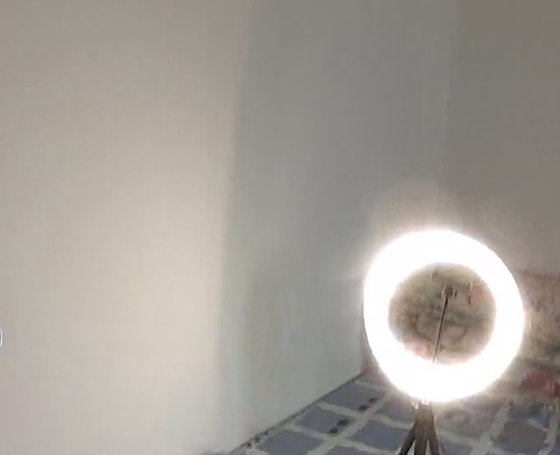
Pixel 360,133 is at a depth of 134 cm.
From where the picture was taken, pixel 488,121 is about 177 cm away.
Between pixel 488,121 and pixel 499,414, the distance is 109 cm.
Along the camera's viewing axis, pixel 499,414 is 115 cm out.
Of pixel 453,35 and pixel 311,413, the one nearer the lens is pixel 311,413.
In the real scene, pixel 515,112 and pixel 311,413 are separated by 128 cm, point to point.
